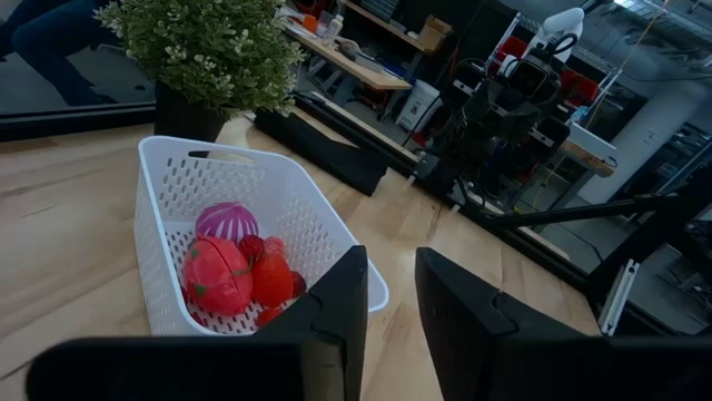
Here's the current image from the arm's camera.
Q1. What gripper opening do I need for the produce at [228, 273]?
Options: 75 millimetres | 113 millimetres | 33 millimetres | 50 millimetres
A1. 50 millimetres

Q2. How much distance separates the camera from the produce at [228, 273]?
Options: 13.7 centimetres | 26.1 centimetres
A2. 26.1 centimetres

